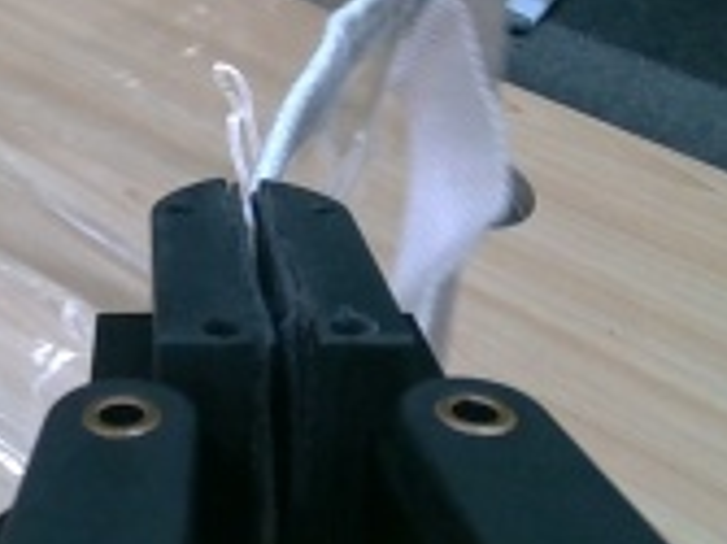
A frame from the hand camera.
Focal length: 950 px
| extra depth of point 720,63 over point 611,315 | 139 cm |
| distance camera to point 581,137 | 48 cm |
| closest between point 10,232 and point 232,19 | point 10,232 |
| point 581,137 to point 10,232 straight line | 28 cm |
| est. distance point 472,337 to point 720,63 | 158 cm |
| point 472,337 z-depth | 38 cm |
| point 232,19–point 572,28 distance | 140 cm |
